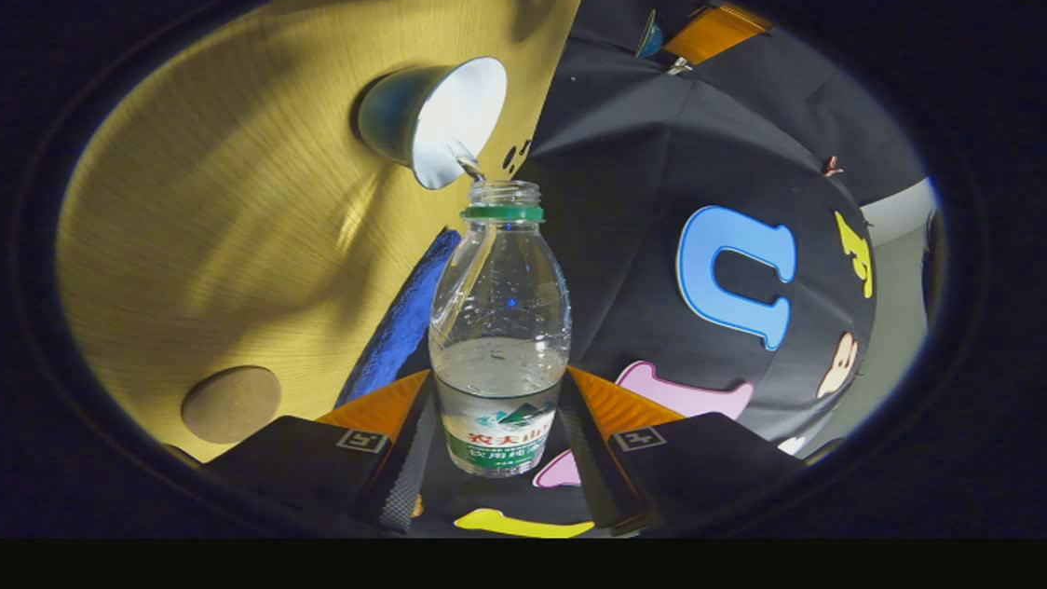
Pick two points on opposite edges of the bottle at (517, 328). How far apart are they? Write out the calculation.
Real size ≈ 6.0 cm
Edge pixels: (429, 328), (570, 328)
Apparent size = 570 - 429 = 141 px
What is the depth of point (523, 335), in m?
0.107
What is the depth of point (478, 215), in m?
0.110
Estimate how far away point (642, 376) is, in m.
0.389
